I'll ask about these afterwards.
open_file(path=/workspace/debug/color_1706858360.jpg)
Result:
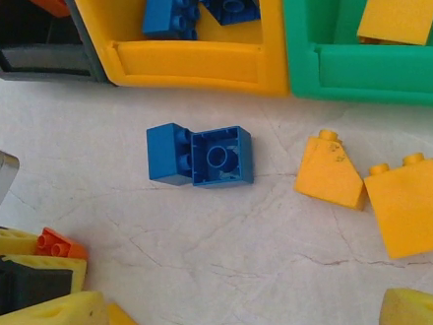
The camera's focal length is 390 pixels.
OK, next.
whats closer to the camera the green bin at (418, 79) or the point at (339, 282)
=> the green bin at (418, 79)
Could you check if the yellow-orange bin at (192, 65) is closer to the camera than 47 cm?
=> yes
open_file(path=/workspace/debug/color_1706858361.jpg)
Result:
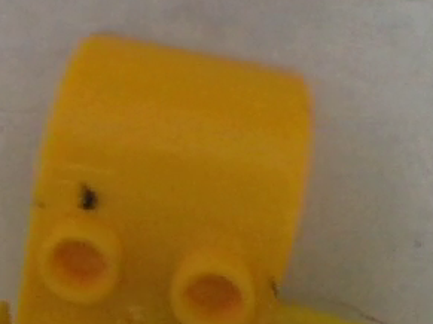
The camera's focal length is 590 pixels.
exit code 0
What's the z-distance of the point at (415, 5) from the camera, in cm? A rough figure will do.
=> ~8 cm
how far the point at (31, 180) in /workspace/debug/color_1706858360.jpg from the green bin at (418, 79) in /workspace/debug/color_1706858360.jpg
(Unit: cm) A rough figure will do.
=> ~29 cm
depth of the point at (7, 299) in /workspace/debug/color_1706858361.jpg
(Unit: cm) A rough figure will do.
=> ~10 cm
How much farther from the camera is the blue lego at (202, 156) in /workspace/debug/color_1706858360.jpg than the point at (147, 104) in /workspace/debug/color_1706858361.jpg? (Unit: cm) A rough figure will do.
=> 16 cm
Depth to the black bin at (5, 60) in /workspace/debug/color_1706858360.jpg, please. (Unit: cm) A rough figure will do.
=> ~30 cm
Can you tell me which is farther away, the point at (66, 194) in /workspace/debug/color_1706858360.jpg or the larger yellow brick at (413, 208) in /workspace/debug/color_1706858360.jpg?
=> the point at (66, 194) in /workspace/debug/color_1706858360.jpg
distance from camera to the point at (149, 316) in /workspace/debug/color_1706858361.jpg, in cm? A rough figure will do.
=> ~7 cm
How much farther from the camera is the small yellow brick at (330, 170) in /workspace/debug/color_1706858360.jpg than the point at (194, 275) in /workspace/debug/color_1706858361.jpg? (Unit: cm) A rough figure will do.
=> 12 cm
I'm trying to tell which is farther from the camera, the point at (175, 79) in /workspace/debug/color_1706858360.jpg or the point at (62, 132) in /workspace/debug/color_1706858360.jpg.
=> the point at (62, 132) in /workspace/debug/color_1706858360.jpg
